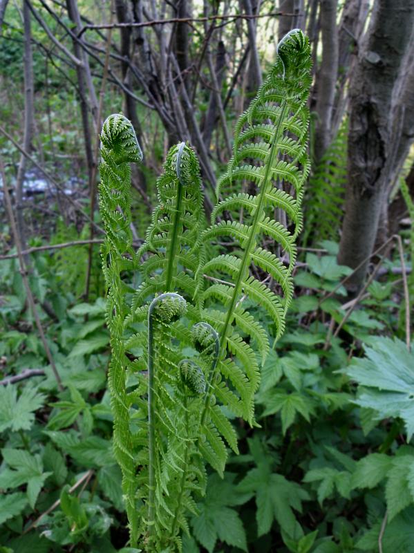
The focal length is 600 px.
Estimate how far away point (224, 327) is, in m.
0.85
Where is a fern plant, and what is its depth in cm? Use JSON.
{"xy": [327, 191], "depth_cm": 201.6}
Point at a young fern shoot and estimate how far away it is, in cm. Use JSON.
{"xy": [260, 205], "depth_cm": 79.0}
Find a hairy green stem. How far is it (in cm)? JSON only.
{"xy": [247, 255], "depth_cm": 81.0}
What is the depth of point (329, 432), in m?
1.28
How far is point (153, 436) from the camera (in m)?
0.85
